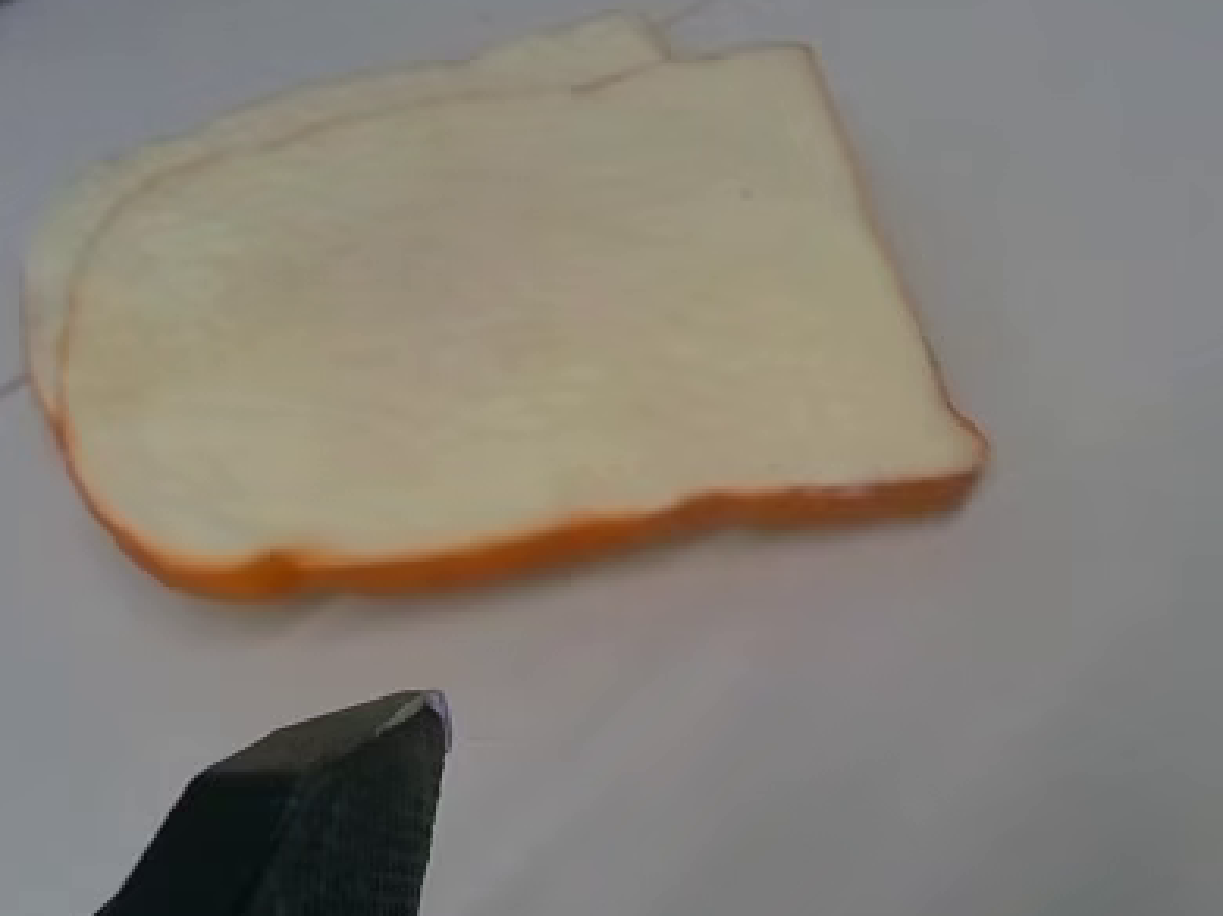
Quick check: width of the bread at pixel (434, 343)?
144 millimeters.
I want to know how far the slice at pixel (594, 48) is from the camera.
260 millimeters.
